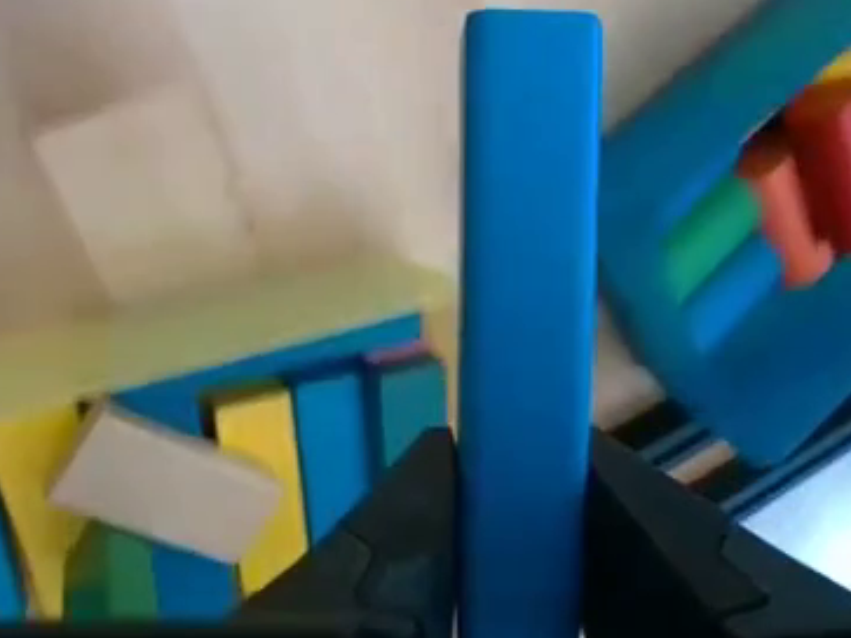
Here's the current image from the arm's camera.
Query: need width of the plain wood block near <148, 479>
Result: 3.3 cm
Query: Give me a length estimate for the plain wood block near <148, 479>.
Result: 6.0 cm
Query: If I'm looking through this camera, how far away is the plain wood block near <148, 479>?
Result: 21.8 cm
